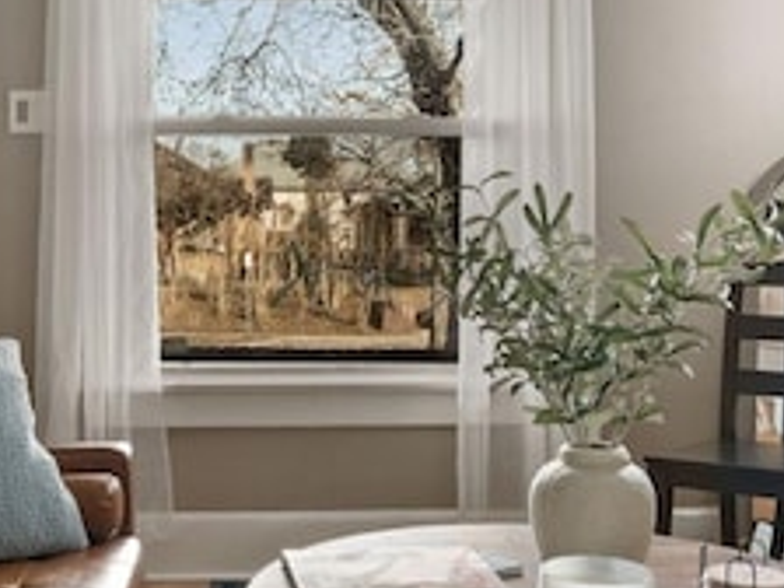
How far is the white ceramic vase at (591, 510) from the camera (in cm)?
184.6
